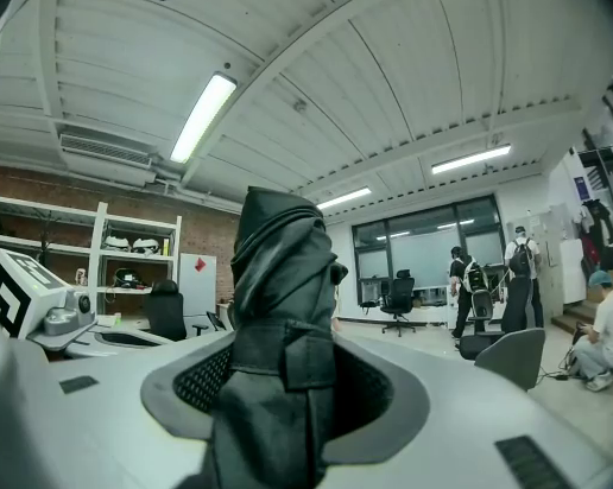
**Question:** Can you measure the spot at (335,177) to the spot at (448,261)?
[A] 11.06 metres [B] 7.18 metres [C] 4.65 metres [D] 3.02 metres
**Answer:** D

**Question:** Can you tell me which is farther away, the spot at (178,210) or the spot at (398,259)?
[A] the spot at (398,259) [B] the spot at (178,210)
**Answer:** A

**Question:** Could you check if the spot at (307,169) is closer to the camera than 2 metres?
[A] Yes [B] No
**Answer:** B

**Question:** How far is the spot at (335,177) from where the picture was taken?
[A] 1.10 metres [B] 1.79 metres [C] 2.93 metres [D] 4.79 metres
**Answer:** C

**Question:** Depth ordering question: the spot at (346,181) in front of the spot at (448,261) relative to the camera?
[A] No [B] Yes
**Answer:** B

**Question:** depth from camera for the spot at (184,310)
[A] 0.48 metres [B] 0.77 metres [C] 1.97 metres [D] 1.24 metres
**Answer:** C

